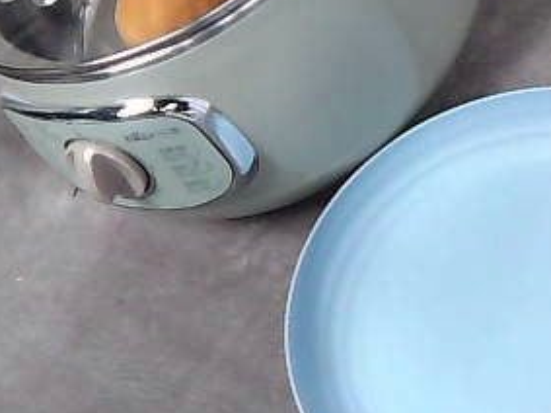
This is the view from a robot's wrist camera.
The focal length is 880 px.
Along the camera's viewing axis, the knob at [106, 172] is 38.5 cm out.
Tip to tip, the knob at [106, 172] measures about 3.9 cm.
